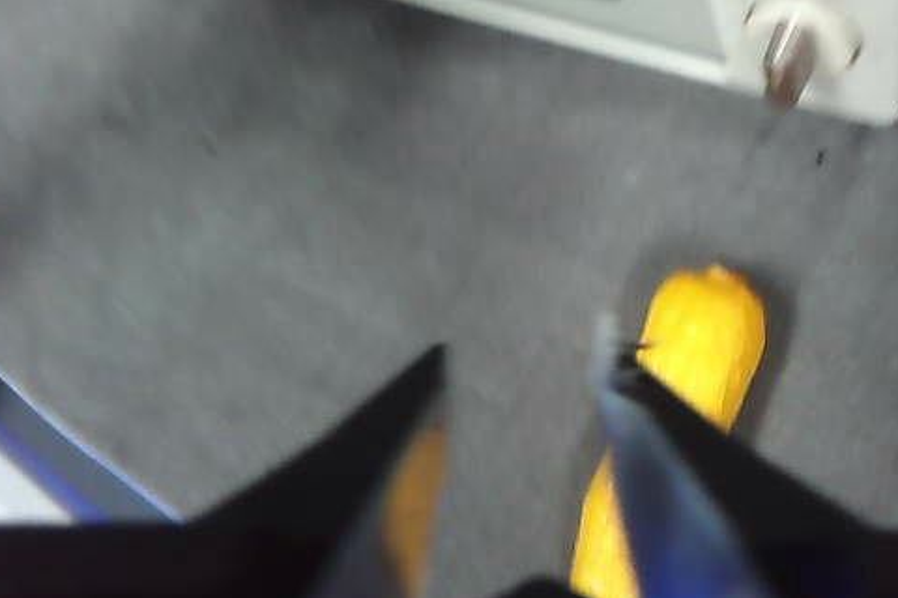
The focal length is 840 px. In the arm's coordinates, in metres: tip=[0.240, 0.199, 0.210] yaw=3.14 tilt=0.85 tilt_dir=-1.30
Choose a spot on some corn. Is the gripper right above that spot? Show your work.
Corn: at (704, 327)
Going straight down, the gripper lands at: (685, 499)
Offset right in the picture: about 0.014 m
Offset up in the picture: about 0.053 m
Picture right, in the arm's axes = (cos(yaw), sin(yaw)) = (cos(3.14), sin(3.14)) = (-1.000, 0.002)
Picture up, in the arm's axes = (-sin(yaw), cos(yaw)) = (-0.002, -1.000)
Move = offset right * picture right + offset up * picture up = 0.014 * (-1.000, 0.002) + 0.053 * (-0.002, -1.000) = (-0.014, -0.053) m
Goal = tip + move = (0.240, 0.199) + (-0.014, -0.053) = (0.226, 0.146) m
Distance to move = sqrt((-0.014)^2 + (-0.053)^2) = 0.055 m
Lined up (within 0.02 m)? 0.055 >= 0.02, so no
